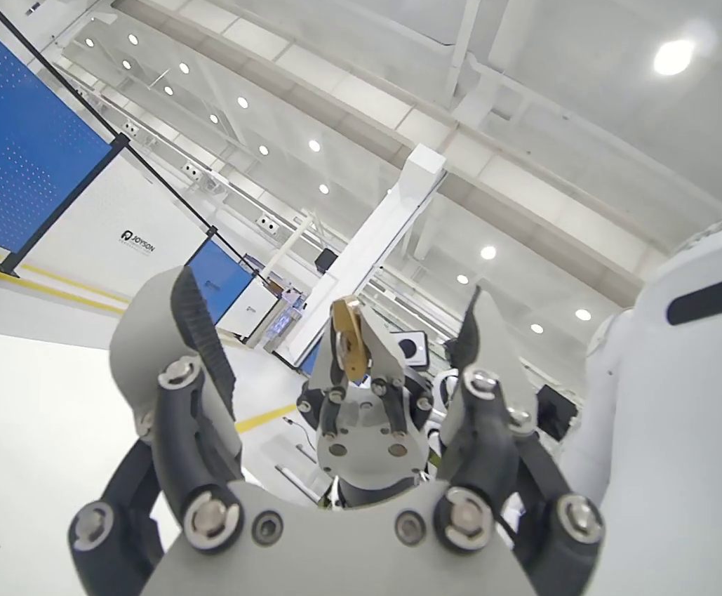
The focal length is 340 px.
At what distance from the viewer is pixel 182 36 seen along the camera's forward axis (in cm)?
804.1

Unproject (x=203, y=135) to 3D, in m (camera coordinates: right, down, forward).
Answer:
(-4.283, -4.438, 8.792)

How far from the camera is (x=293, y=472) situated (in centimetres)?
249.7

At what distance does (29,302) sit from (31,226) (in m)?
0.505

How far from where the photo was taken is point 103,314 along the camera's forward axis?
2.421 metres

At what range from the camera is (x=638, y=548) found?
193mm

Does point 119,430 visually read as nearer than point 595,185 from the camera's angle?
Yes

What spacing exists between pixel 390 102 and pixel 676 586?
8.500 m

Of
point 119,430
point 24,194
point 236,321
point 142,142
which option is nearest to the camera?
point 119,430

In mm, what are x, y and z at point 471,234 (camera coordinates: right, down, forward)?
(2697, -1565, 8242)

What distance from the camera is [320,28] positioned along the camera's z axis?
7474mm

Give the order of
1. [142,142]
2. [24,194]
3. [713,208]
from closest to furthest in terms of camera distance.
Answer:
[24,194]
[713,208]
[142,142]

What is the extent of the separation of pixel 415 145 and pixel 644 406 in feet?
25.414

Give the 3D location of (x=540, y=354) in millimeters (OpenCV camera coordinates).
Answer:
(4881, 1526, 9160)

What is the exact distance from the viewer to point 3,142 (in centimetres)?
152.2

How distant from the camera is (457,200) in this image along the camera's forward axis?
7.733m

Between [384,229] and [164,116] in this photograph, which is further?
[164,116]

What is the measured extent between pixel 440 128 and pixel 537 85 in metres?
1.967

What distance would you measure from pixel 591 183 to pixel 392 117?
455.7 cm

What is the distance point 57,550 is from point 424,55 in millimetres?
8741

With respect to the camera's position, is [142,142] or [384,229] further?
[142,142]

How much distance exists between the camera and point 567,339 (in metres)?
9.117

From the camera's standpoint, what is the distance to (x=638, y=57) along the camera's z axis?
5.119 m
